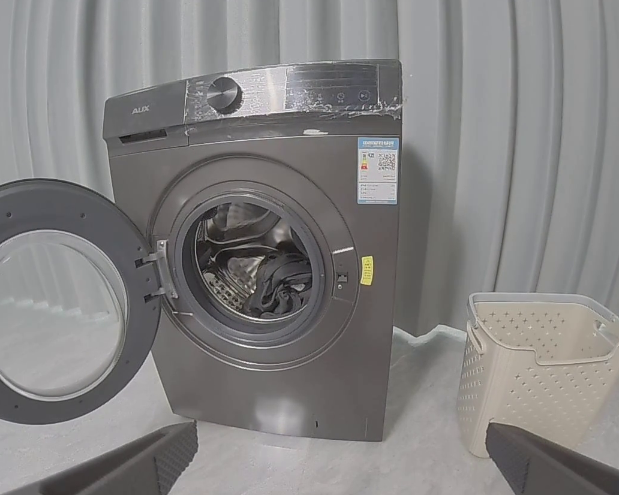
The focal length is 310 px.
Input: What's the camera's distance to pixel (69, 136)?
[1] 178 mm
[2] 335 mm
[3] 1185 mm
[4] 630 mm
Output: 3
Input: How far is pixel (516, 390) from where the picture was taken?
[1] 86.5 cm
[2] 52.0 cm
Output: 2
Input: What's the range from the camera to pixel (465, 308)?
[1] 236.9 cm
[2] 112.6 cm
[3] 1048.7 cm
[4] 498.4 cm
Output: 2
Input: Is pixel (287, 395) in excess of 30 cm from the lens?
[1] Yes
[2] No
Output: 1
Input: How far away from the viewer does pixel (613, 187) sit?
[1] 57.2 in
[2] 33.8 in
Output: 2
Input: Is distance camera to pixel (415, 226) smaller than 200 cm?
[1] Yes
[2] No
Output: 1
